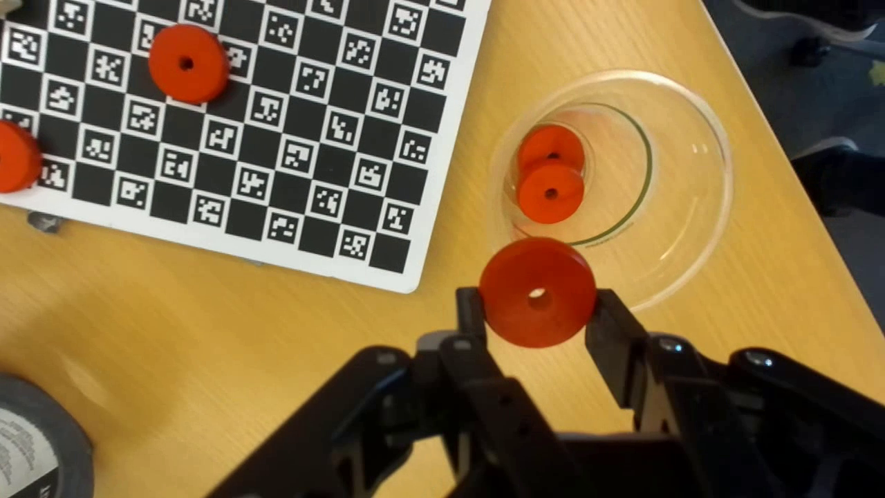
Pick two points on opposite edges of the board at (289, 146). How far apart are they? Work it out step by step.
Actual size ≈ 20.7 cm
Endpoints: (54, 146), (453, 146)
Apparent size = 453 − 54 = 399 px
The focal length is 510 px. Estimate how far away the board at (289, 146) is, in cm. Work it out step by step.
Depth = focal length × actual size ÷ apparent size = 510 × 20.7 ÷ 399 = 26.5 cm
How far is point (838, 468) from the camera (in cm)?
9.9
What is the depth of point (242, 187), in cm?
27.3
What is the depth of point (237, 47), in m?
0.258
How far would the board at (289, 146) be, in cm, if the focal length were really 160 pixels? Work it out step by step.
Depth = focal length × actual size ÷ apparent size = 160 × 20.7 ÷ 399 = 8.3 cm
